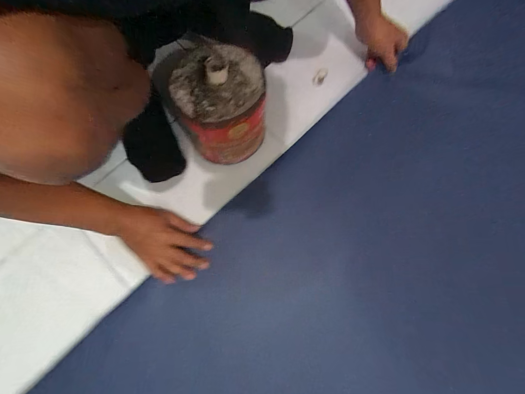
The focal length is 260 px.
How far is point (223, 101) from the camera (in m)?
0.397
